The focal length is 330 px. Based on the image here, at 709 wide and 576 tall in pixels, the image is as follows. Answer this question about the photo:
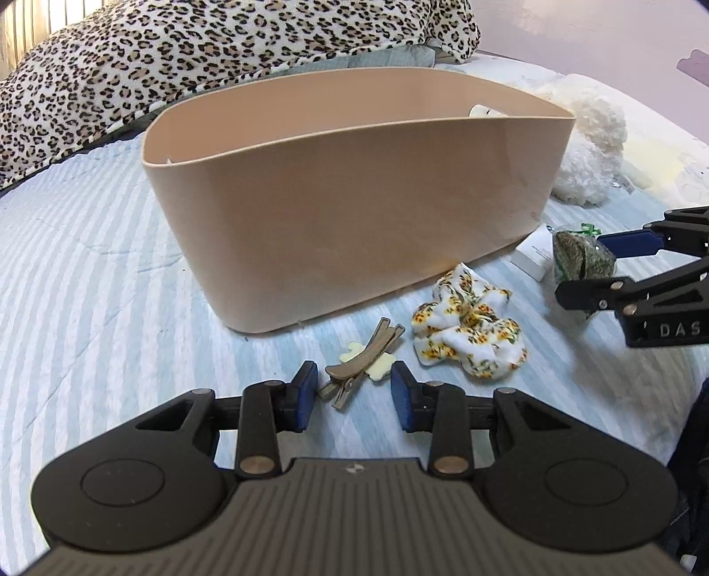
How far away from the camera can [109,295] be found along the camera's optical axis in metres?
0.203

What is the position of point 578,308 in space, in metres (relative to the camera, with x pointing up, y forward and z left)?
(-0.011, 0.153, -0.123)

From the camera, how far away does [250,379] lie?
0.164 m

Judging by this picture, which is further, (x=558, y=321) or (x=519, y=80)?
(x=519, y=80)

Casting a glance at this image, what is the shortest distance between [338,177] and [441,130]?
5.1 cm

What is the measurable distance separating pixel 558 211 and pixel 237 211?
321 millimetres

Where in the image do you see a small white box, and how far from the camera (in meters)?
(533,256), 0.227 meters

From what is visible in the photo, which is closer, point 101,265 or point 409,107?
point 101,265

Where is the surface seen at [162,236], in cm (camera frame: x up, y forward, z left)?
(4.6, 25.9, 17.4)

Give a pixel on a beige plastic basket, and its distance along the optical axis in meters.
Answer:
(355, 213), 0.146 meters

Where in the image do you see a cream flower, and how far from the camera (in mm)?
(381, 367), 164 mm

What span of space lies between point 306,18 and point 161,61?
0.969 ft

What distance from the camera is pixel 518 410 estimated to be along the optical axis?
0.275ft

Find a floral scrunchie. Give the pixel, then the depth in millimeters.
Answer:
(472, 332), 162 millimeters

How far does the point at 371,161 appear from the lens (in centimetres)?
12.8

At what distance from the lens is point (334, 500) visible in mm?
50

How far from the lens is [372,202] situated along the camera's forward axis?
0.475 ft

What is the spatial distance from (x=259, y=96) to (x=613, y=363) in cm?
35.6

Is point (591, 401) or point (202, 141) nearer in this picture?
point (591, 401)

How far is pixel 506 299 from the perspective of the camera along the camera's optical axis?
18.0cm

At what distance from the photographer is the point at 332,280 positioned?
173mm
